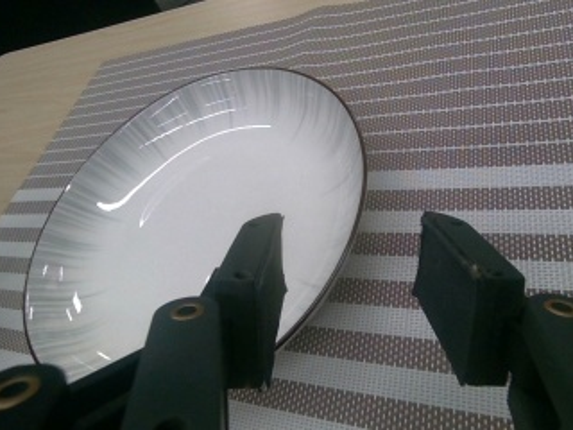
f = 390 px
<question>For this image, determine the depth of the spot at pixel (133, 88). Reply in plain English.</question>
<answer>The spot at pixel (133, 88) sits about 34.5 centimeters away.</answer>
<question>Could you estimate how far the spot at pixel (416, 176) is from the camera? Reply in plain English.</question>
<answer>Around 18.6 centimeters.</answer>
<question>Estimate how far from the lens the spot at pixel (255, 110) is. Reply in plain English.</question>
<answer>That's 23.5 centimeters.</answer>
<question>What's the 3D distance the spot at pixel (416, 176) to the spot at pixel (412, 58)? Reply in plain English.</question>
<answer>About 8.9 centimeters, straight-line.</answer>
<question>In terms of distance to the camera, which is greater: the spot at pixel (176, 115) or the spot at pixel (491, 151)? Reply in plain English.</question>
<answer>The spot at pixel (176, 115) sits farther back.</answer>
